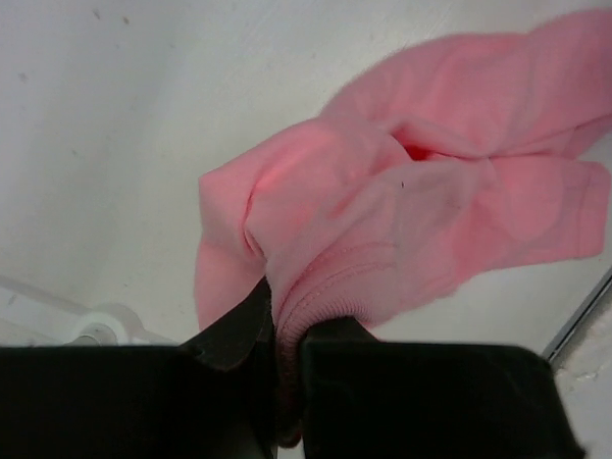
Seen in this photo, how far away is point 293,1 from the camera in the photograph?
34.8 centimetres

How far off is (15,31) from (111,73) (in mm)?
94

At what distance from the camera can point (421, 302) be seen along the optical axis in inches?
13.97

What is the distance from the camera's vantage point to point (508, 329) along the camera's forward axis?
0.359 meters

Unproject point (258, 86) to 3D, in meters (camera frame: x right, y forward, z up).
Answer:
(-0.042, 0.353, 0.127)

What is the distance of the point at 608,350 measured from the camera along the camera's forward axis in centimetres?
35.4

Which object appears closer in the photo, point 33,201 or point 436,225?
point 436,225

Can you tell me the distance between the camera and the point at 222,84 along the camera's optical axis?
353mm

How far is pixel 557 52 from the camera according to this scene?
0.314 m

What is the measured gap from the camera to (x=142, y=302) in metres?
0.366

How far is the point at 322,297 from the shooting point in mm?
101

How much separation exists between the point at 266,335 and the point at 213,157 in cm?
29.5

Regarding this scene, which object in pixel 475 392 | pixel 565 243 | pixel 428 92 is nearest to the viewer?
pixel 475 392

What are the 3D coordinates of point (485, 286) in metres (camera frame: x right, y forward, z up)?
(0.160, 0.357, -0.051)

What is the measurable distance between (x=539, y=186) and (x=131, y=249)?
356mm

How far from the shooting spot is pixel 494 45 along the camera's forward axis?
1.080 feet

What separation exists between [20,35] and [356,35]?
0.984ft

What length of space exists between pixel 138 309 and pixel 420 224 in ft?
0.859

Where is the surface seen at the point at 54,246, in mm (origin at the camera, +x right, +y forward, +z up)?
(-232, 365, -15)

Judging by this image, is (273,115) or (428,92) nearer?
(428,92)

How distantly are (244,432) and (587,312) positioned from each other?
397mm

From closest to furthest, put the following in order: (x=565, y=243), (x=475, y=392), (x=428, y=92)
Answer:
(x=475, y=392)
(x=428, y=92)
(x=565, y=243)

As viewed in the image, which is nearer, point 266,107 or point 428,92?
point 428,92
